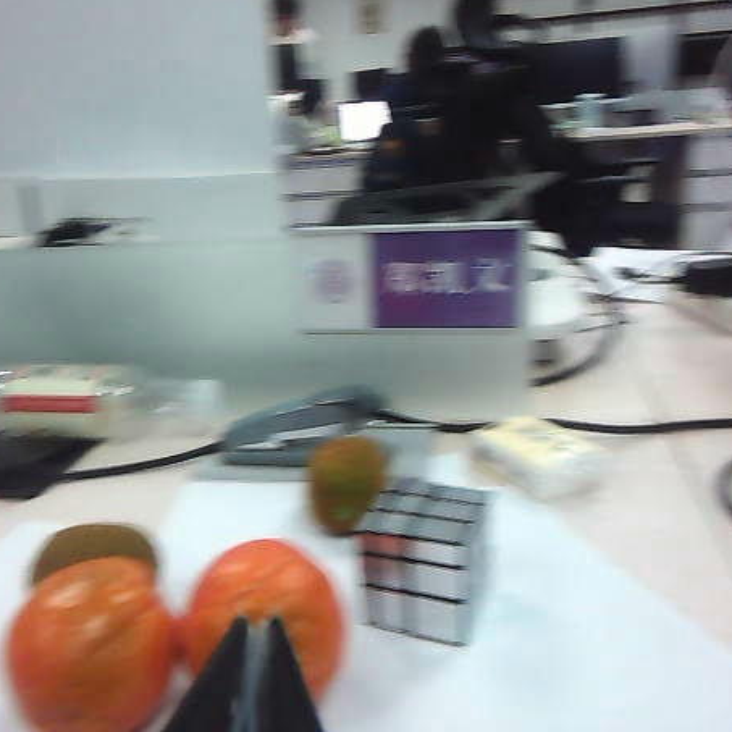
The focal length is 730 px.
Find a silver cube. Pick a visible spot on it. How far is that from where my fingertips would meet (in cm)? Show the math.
Where the fingertips would meet: at (255, 627), depth ≈ 9.6 cm
Silver cube: at (429, 558), depth ≈ 36.4 cm
Forward = object depth − fingertip depth = 36.4 − 9.6 = 26.8 cm
Right of the fingertips ≈ 6.1 cm
Down from the fingertips ≈ 7.0 cm
Straight-line distance = √(forward² + right² + down²) = √(26.8² + 6.1² + 7.0²) = 28.4 cm
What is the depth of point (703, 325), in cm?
80.6
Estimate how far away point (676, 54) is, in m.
4.205
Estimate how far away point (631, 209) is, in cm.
339.4
